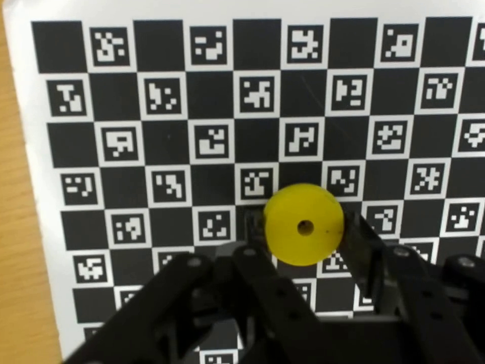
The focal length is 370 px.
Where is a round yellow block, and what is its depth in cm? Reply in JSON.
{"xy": [303, 211], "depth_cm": 15.8}
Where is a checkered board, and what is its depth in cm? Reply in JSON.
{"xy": [200, 104], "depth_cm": 15.8}
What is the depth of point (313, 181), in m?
0.17
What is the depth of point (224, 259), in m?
0.13
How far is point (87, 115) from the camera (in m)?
0.16
